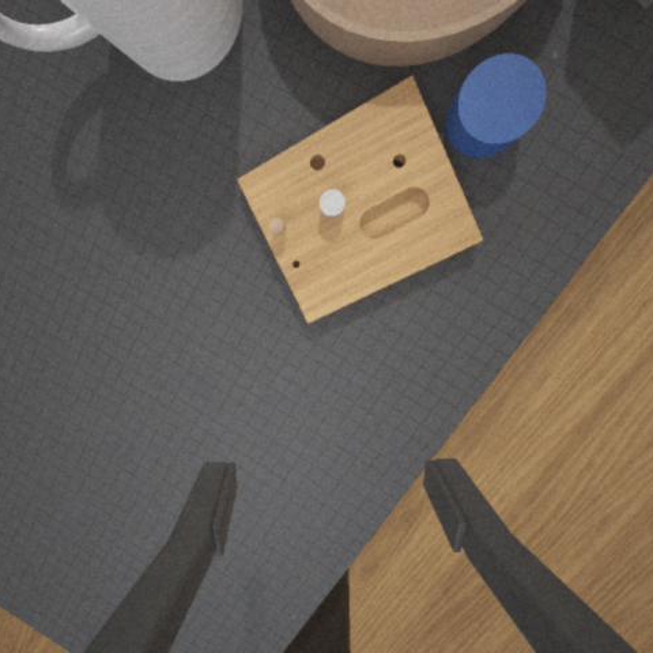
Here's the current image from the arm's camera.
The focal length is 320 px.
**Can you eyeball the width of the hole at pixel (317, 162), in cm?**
0.8 centimeters

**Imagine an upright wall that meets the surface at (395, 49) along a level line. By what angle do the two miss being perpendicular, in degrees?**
85°

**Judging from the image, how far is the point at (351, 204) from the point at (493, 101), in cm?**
7.2 centimeters

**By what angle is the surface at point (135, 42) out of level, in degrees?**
85°

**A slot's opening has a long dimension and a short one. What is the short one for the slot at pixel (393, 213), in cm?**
1.6 centimeters

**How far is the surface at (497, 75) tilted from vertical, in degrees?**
90°

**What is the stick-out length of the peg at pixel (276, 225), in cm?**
0.8 centimeters

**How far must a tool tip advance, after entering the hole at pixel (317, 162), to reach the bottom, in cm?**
0.6 centimeters

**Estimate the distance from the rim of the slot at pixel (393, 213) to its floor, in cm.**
0.5 centimeters

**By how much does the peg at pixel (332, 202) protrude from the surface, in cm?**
0.9 centimeters

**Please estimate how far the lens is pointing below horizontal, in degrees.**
80°

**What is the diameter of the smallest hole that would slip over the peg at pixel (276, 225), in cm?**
0.7 centimeters

